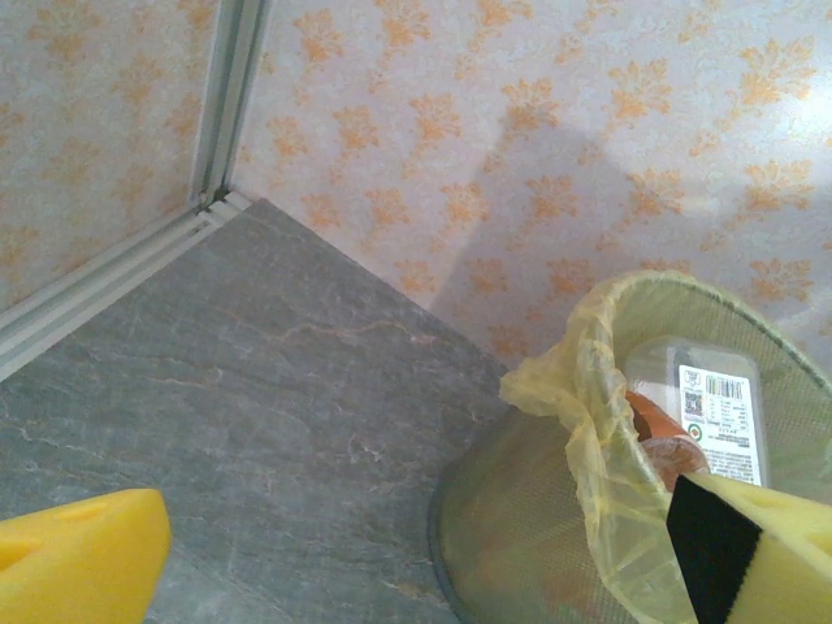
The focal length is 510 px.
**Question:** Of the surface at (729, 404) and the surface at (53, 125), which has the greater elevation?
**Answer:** surface at (729, 404)

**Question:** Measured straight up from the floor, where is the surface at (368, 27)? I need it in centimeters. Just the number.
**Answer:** 25.8

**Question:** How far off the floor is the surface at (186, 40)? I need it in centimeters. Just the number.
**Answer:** 18.2

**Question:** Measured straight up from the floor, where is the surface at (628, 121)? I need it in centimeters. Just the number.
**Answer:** 32.0

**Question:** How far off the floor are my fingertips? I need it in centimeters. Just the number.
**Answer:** 37.0

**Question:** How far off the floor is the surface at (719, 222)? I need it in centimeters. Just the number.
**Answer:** 29.4

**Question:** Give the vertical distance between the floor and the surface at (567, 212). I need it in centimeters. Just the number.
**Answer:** 21.7

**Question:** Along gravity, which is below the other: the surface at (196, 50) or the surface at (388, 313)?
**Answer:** surface at (388, 313)

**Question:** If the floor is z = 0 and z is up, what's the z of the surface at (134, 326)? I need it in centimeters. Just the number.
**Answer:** 0.0

